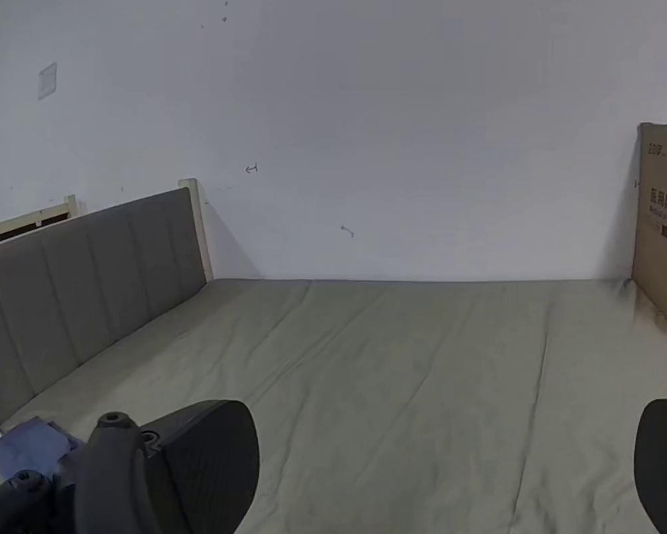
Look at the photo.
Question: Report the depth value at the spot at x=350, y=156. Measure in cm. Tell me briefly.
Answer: About 114.9 cm from the camera.

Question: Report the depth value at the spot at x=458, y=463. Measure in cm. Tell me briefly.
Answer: About 49.2 cm from the camera.

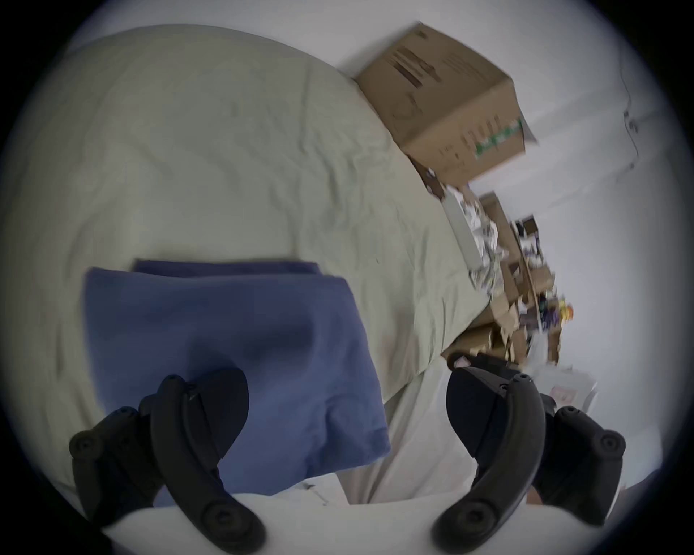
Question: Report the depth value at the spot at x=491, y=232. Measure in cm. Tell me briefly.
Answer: About 62.4 cm from the camera.

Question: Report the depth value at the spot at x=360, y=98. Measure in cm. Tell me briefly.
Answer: About 58.1 cm from the camera.

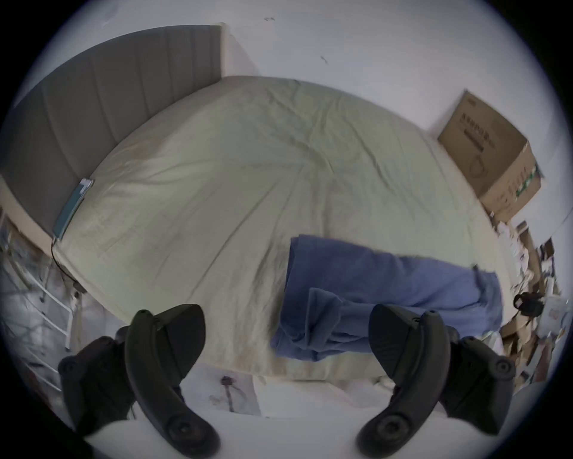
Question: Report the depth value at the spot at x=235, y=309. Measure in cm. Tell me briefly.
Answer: About 17.1 cm from the camera.

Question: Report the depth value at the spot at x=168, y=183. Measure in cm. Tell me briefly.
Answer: About 23.3 cm from the camera.

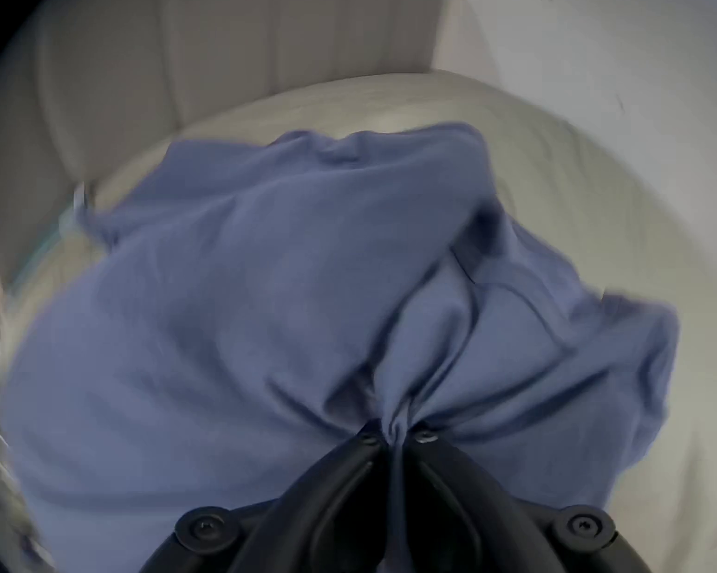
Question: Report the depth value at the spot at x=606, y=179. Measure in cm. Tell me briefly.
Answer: About 32.3 cm from the camera.

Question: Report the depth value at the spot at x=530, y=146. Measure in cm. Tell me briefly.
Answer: About 30.3 cm from the camera.

